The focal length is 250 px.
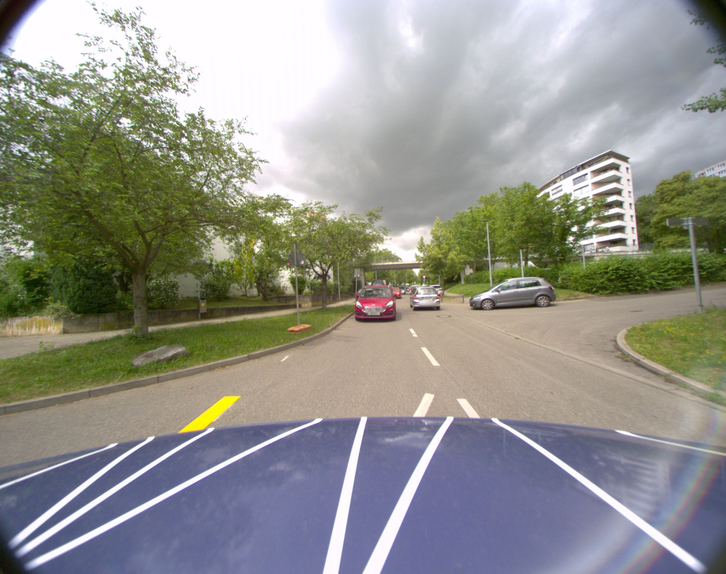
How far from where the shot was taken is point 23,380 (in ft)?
15.5

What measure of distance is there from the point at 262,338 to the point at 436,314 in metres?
10.3

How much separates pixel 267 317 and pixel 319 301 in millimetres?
7373

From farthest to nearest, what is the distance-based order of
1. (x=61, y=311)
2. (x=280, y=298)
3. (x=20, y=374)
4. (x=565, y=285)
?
(x=280, y=298) > (x=565, y=285) > (x=61, y=311) > (x=20, y=374)

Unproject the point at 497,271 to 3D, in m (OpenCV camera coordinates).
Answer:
(16.47, -2.27, 31.49)

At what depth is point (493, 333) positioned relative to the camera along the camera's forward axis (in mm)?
8812

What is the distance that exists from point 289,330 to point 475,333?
6.62 meters

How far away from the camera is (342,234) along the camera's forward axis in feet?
42.1

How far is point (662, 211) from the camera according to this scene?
50.3 ft

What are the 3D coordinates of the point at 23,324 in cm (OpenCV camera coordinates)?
(-1350, 137, 1010)

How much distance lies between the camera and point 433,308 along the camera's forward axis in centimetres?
1479

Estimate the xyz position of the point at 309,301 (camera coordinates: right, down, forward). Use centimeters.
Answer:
(-433, 95, 2013)

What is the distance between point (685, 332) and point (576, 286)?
35.7 feet

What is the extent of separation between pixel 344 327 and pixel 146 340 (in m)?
6.33

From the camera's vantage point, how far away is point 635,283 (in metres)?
14.3

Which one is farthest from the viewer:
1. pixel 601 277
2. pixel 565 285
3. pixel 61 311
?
pixel 565 285

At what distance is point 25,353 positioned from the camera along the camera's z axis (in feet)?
24.8

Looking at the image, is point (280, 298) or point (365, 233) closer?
point (365, 233)

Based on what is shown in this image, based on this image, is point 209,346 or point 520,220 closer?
point 209,346

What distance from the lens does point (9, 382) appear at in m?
4.59

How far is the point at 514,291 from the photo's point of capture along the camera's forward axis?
44.7 feet

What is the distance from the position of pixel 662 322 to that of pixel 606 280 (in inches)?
293

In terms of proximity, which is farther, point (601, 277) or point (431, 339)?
point (601, 277)
